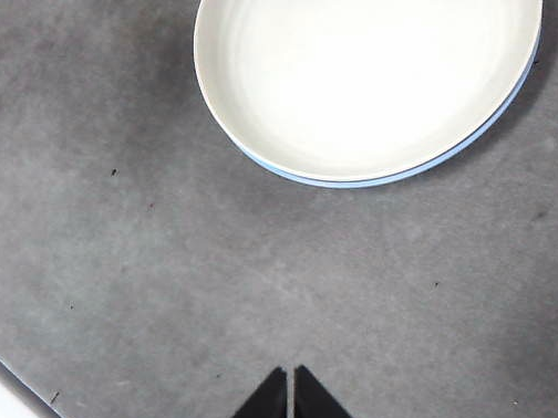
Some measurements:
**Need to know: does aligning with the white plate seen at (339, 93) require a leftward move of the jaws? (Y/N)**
N

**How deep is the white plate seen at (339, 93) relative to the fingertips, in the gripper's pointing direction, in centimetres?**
22.5 cm

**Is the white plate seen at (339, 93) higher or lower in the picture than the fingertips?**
higher

